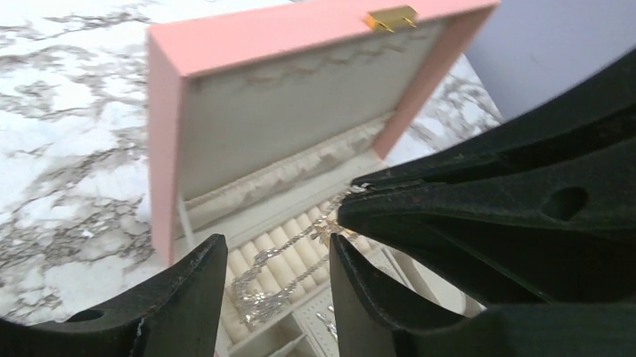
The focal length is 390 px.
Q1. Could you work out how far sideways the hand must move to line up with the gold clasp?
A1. Measured left/right from the fingertips, the gold clasp sits 2.0 inches right.

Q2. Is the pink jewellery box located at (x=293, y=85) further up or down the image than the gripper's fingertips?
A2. In the image, the pink jewellery box located at (x=293, y=85) appears further up.

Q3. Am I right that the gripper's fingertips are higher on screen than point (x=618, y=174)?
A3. No.

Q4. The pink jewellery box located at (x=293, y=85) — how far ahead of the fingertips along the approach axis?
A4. The along-axis distance from the fingertips to the pink jewellery box works out to 3.8 inches.

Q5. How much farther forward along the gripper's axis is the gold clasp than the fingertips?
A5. The along-axis distance from the fingertips to the gold clasp works out to 3.9 inches.

